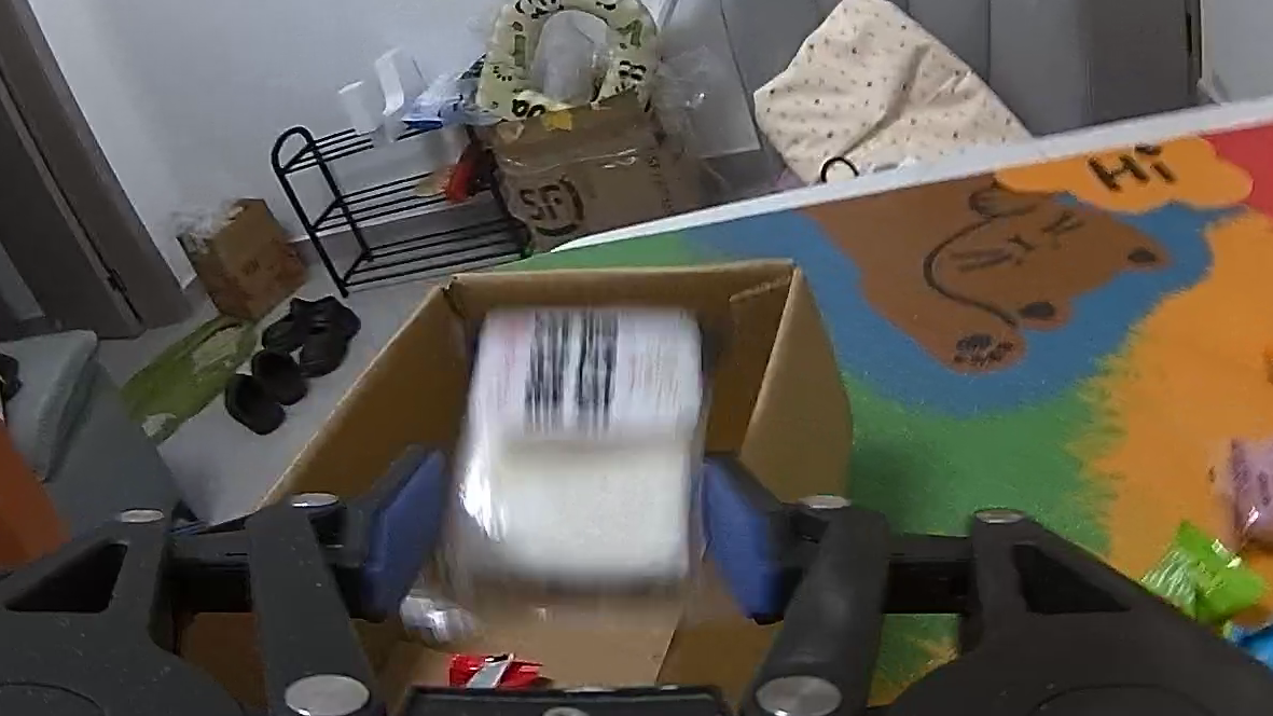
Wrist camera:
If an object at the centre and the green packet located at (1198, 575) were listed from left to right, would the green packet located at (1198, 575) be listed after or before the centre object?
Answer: After.
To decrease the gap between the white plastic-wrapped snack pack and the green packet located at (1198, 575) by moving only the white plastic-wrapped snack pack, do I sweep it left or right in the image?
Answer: Right.
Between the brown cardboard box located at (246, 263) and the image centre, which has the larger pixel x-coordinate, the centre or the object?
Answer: The centre.
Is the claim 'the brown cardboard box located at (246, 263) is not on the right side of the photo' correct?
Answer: Yes.
